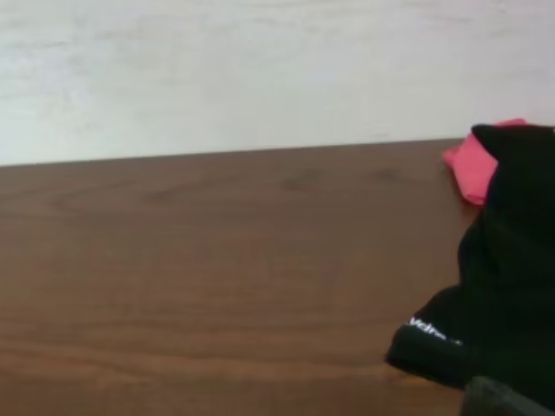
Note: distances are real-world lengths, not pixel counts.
How far is point (32, 238) from point (190, 316)?
20.2 centimeters.
How far is point (379, 193) from point (367, 246)?
9.3 centimeters.
How far is point (187, 139) from point (179, 269)?
23.5 centimeters.
camera distance: point (32, 238) less than point (316, 9)?
Yes.
Depth of point (367, 246) from the viewer?
44.5 centimeters.
